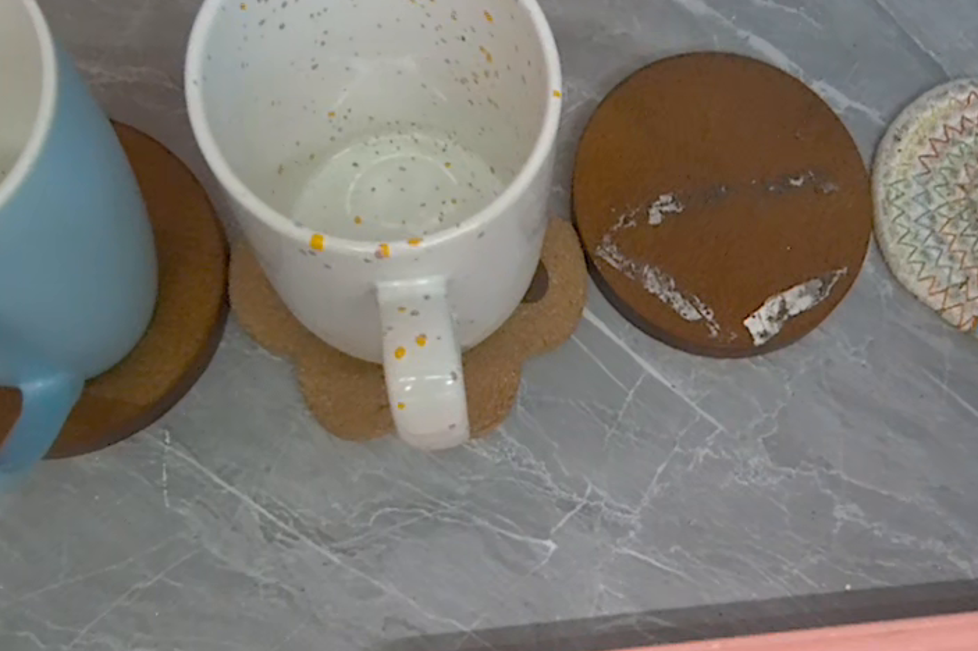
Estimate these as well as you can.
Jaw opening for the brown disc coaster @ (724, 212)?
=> Best guess: 0.108 meters.
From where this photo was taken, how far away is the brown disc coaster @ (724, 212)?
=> About 0.332 meters.
